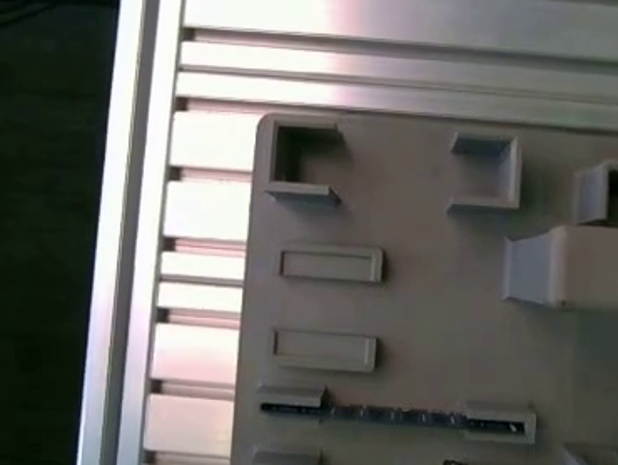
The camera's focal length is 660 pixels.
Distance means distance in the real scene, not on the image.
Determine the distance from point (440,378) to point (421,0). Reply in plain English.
A straight line from point (440,378) to point (421,0) would be 21.0 cm long.
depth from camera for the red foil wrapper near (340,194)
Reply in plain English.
I can't spot any red foil wrapper.
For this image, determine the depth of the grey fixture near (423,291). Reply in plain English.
From the viewpoint of this photo, the grey fixture near (423,291) is 35.5 cm away.
